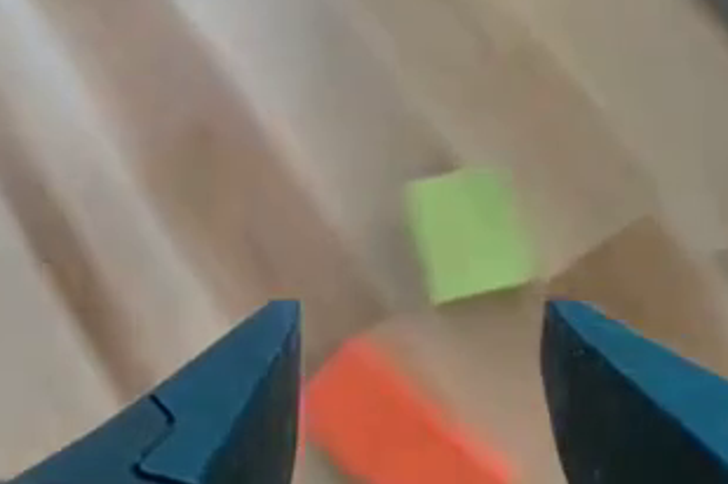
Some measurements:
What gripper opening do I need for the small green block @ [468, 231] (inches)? 1.2 inches
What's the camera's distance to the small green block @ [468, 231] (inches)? 8.6 inches
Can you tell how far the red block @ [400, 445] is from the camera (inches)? 8.4 inches
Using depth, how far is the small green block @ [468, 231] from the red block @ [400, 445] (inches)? 2.5 inches
